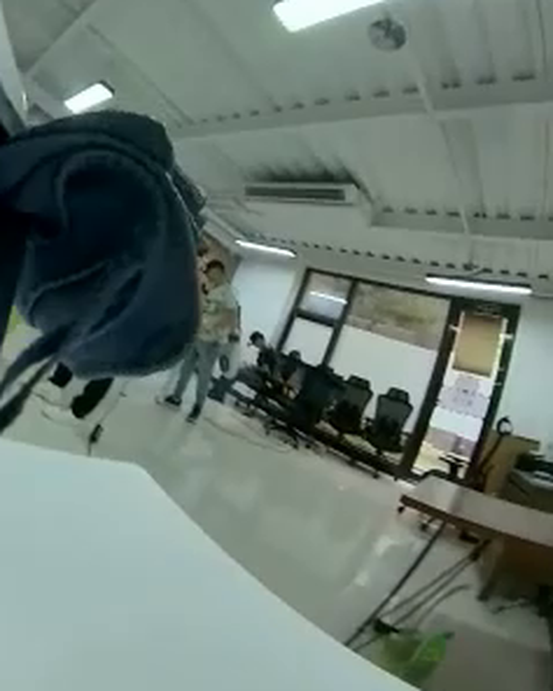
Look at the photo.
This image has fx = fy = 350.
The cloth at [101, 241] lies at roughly 0.09 metres from the camera.
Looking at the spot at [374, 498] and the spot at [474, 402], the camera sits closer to the spot at [374, 498].
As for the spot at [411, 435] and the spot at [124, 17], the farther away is the spot at [411, 435].
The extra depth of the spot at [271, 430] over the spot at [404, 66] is 3.20 metres.
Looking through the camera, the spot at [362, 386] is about 5.26 metres away.
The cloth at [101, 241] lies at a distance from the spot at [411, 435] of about 5.44 metres.
